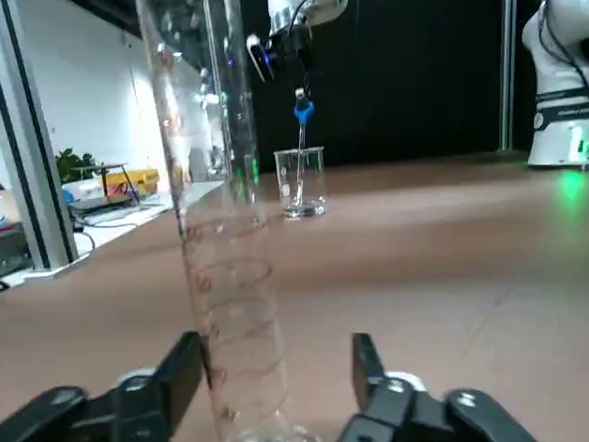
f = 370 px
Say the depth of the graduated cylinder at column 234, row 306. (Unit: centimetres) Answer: 12.7 centimetres
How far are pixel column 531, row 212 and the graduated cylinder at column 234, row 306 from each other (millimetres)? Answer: 542 millimetres
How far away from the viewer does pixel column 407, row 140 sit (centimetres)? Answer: 158.4 centimetres
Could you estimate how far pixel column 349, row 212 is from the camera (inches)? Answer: 25.9 inches
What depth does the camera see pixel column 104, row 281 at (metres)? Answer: 0.436 metres
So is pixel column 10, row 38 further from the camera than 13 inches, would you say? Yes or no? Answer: yes
